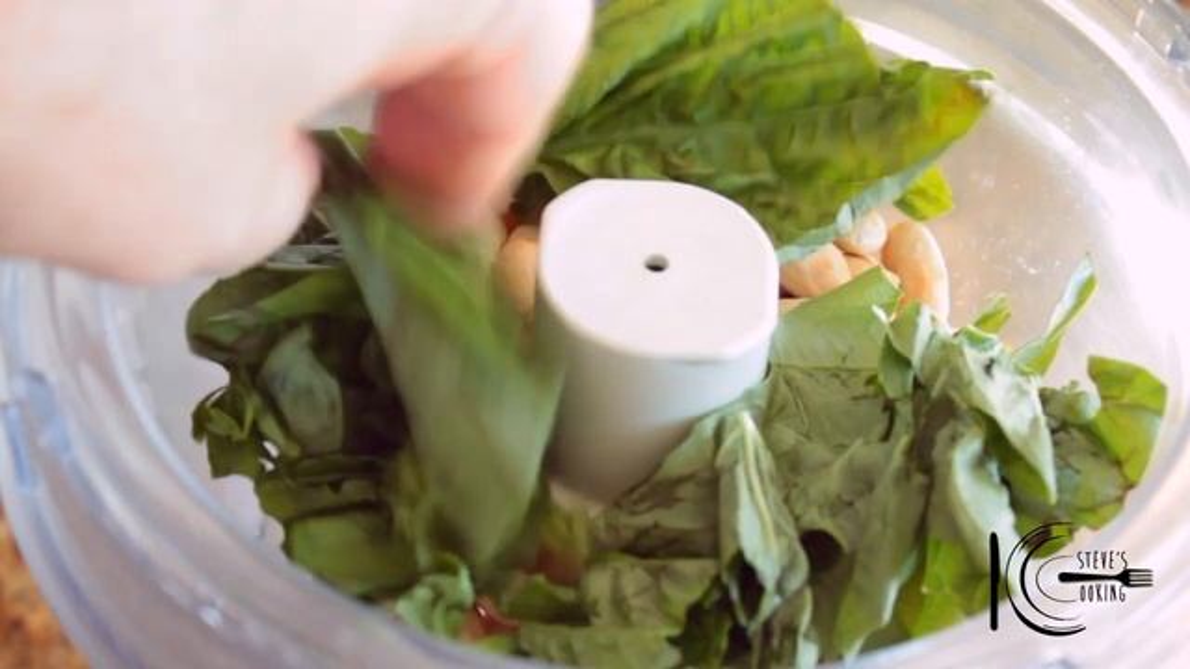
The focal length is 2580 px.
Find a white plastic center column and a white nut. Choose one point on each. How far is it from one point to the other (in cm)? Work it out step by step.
White plastic center column: pixel (647, 322), depth ≈ 40.8 cm
White nut: pixel (919, 266), depth ≈ 47.1 cm
Gap across the image ≈ 5.2 cm
Depth gap = 47.1 - 40.8 = 6.3 cm
Total distance = √(gap across the image² + depth gap²) = √(5.2² + 6.3²) = 8.2 cm
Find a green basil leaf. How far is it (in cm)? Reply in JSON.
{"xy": [1058, 322], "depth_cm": 45.1}
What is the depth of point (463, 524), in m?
0.40
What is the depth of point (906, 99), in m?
0.46
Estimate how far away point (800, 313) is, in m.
0.45
